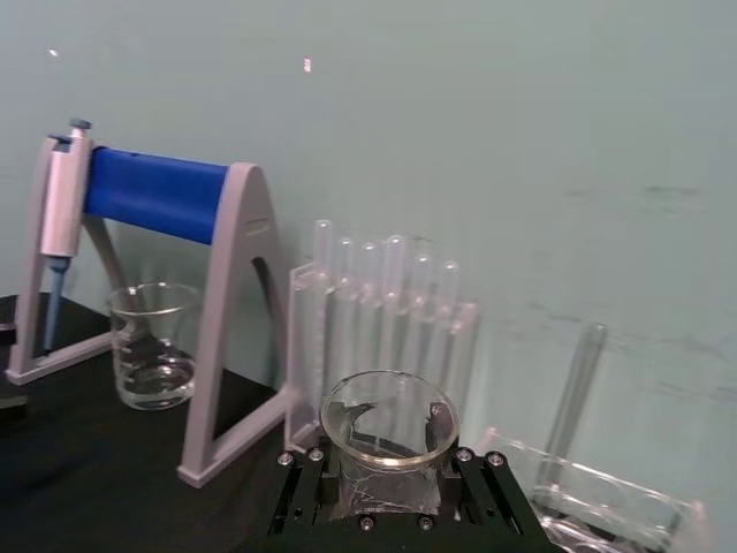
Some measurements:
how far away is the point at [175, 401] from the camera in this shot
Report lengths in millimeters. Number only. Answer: 499
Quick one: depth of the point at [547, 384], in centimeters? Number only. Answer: 38.0
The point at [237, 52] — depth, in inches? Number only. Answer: 17.9
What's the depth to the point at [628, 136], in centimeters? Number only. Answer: 30.7
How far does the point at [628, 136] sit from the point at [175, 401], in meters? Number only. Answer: 0.493
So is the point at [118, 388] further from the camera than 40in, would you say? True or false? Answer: false
